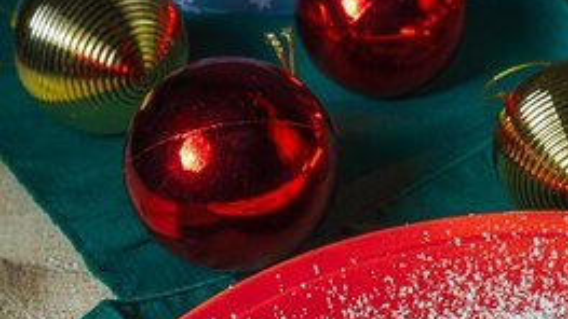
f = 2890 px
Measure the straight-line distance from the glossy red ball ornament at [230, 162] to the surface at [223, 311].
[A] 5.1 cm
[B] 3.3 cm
A
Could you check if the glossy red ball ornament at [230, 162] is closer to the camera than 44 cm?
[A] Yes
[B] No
B
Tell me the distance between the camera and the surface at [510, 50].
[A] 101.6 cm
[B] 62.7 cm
A
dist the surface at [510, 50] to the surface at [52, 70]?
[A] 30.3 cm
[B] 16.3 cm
B
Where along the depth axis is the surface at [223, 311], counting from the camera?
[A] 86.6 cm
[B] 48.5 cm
A
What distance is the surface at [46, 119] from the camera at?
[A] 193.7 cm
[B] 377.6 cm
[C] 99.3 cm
C
